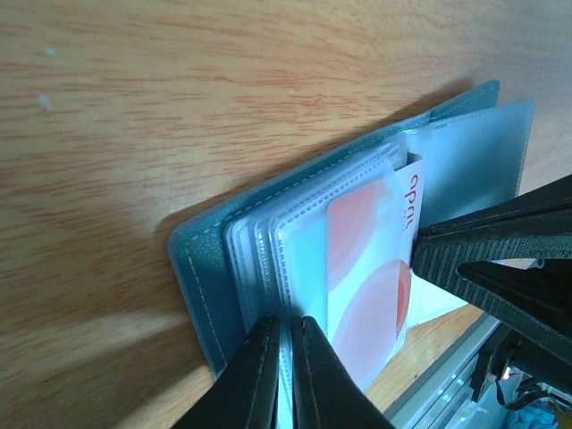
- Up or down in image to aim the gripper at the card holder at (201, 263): Up
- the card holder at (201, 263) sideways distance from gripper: Left 19 millimeters
